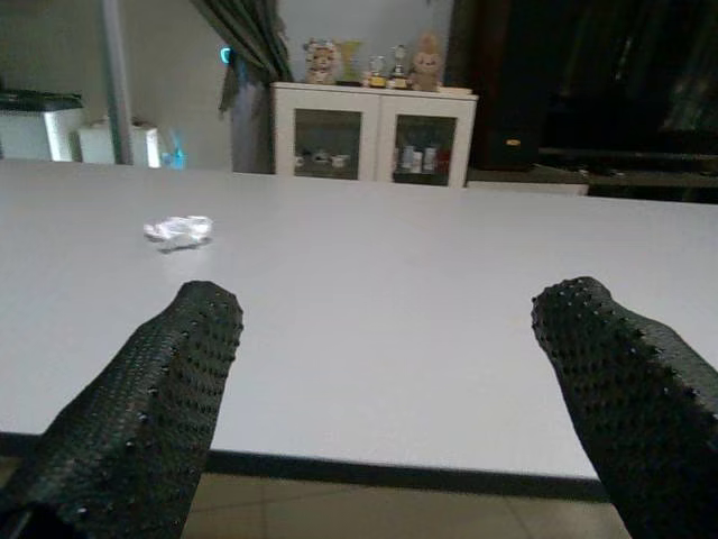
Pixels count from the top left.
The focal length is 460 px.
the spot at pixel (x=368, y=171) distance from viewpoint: 1.447m
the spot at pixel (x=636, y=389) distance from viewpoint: 0.071m
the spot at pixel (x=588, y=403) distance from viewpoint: 0.084m
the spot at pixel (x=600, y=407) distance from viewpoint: 0.080m
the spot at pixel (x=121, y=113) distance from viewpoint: 1.487m
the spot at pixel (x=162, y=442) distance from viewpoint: 0.065m
